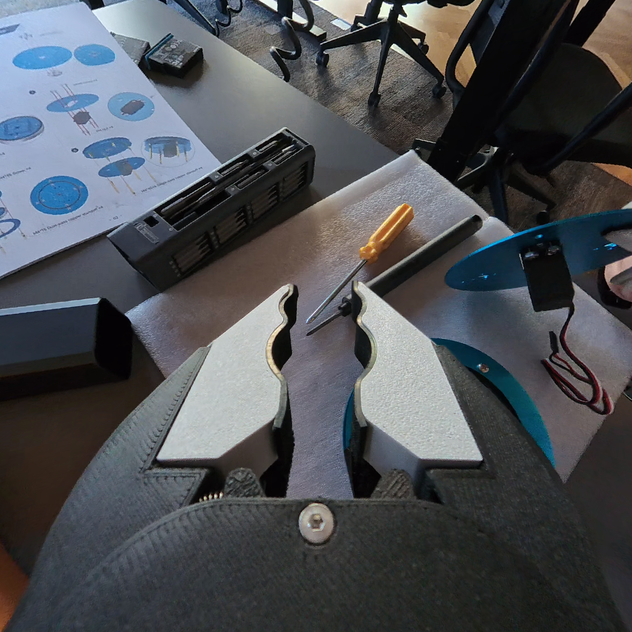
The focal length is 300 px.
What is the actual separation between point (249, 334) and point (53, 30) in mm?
447

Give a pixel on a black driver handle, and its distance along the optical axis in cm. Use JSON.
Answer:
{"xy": [418, 258], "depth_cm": 24.2}

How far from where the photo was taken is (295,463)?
18.8 centimetres

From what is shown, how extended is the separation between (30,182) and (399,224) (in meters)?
0.30

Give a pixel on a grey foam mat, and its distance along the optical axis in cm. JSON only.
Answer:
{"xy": [355, 227], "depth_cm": 26.8}

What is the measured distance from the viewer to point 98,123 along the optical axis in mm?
286

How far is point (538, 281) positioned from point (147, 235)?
243mm

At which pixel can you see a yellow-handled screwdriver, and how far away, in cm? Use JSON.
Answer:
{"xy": [371, 250], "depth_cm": 24.1}

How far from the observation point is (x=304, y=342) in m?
0.22

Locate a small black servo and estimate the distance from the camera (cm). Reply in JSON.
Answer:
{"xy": [548, 281], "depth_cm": 16.4}

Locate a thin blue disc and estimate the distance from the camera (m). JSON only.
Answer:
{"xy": [491, 263], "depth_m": 0.182}

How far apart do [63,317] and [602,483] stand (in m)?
0.35

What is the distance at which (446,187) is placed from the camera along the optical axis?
299 millimetres

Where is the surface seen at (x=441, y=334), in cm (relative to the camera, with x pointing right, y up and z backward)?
(9.9, -1.5, -23.2)

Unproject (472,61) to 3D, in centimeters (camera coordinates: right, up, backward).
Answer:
(92.6, 148.9, -171.7)

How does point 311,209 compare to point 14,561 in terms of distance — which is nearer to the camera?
point 14,561

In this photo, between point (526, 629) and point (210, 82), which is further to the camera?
point (210, 82)

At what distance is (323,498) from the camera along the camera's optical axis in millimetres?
182

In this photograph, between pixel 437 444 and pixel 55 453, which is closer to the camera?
pixel 437 444

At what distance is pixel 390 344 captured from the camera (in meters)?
0.09

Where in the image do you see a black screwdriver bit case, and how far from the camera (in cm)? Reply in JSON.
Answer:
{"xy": [216, 207], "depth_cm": 21.8}

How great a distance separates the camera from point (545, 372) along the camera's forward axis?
0.23m

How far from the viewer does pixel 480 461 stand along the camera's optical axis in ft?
0.20
